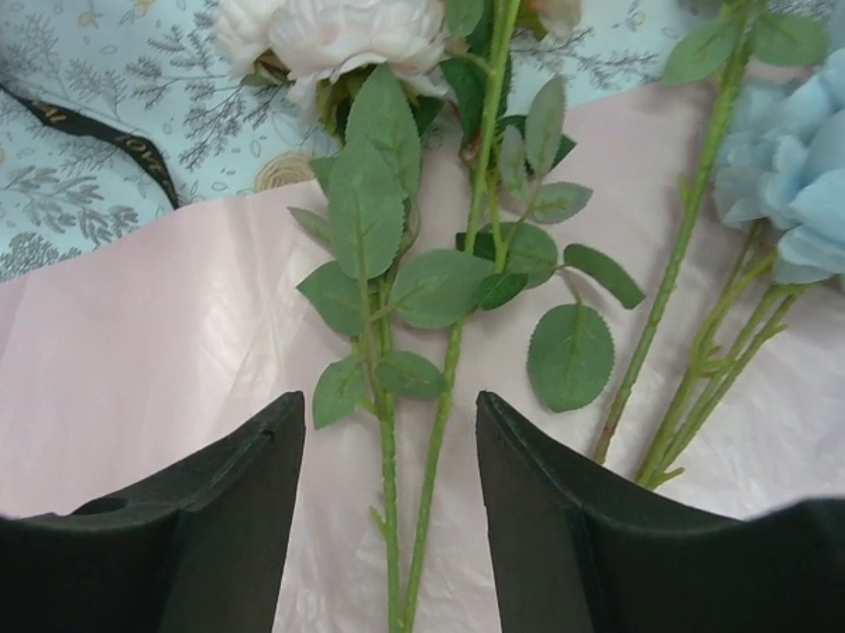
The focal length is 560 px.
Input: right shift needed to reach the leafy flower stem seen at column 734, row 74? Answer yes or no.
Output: yes
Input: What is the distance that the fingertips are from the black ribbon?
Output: 0.287 m
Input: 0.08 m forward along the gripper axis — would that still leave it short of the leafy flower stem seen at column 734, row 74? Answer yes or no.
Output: yes
